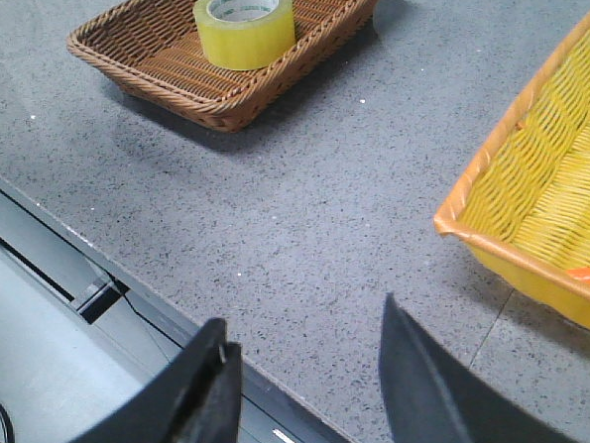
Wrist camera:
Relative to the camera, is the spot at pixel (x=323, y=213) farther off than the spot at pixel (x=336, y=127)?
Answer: No.
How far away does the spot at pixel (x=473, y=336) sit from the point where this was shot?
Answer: 13.2 inches.
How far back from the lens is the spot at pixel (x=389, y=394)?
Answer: 4.2 inches.
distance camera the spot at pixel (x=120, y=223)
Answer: 17.0 inches.
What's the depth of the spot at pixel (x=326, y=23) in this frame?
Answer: 19.3 inches.
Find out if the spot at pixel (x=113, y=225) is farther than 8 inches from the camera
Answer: Yes.
